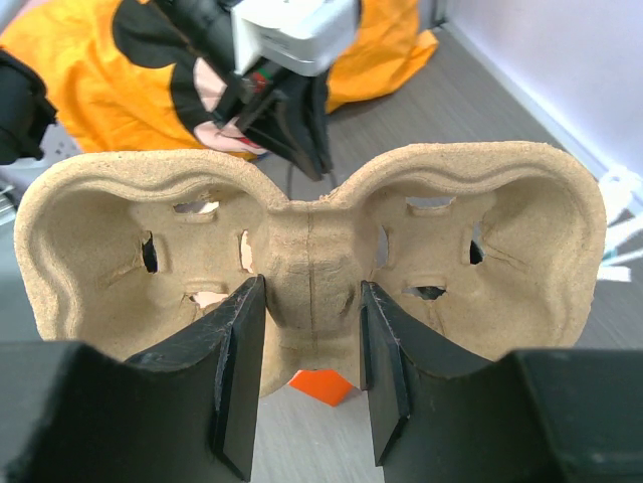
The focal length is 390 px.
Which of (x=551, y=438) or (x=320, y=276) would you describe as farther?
(x=320, y=276)

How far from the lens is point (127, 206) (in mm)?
159

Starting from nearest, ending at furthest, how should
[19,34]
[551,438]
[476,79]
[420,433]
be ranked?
[551,438] → [420,433] → [19,34] → [476,79]

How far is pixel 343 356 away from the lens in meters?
0.156

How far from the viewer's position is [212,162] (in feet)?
0.416

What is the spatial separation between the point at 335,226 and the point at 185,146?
622mm

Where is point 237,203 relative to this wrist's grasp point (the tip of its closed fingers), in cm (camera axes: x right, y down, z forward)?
(-3.4, -3.4, 2.0)

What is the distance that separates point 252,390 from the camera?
0.350ft

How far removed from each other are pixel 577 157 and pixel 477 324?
0.656 metres

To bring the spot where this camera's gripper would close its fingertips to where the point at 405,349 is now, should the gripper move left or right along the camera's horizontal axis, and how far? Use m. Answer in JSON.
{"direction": "right", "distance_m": 0.020}

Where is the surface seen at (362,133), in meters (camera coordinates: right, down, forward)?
(0.077, -0.213, 0.780)

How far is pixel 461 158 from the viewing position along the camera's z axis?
128mm

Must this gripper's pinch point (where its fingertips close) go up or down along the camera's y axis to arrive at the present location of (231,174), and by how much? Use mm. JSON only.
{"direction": "up", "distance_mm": 40}

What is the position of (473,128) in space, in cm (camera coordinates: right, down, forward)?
(28.5, -21.3, 74.2)

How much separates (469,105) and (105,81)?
0.644m

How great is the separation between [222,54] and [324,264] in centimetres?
19.0

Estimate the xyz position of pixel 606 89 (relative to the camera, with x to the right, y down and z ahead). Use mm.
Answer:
(444, -238, 610)

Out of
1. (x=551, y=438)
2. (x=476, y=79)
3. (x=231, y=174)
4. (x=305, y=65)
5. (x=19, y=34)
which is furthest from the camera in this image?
(x=476, y=79)

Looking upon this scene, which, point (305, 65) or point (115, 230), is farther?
point (305, 65)

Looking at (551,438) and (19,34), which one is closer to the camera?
(551,438)

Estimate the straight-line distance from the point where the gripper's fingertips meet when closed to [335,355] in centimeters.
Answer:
3.0

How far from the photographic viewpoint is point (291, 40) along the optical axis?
19.5cm

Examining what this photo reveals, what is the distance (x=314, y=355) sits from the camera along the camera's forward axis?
0.157m

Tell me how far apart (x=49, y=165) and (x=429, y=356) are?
49.5 cm

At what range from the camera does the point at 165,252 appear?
6.98 inches

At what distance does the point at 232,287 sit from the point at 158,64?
55.2 centimetres

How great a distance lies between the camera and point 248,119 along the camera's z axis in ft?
0.971
